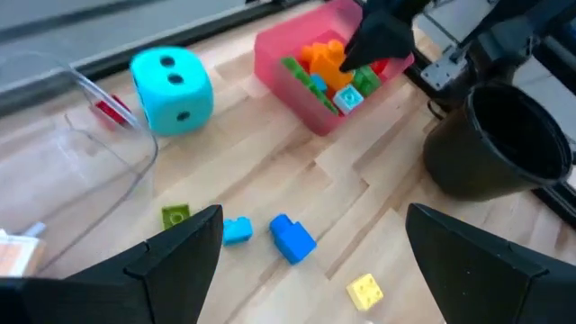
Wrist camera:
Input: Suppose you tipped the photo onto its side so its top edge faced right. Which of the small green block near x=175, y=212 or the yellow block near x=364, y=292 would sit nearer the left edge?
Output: the yellow block
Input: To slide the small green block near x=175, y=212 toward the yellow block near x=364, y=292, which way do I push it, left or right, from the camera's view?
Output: right
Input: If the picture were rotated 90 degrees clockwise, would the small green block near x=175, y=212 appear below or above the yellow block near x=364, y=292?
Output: above
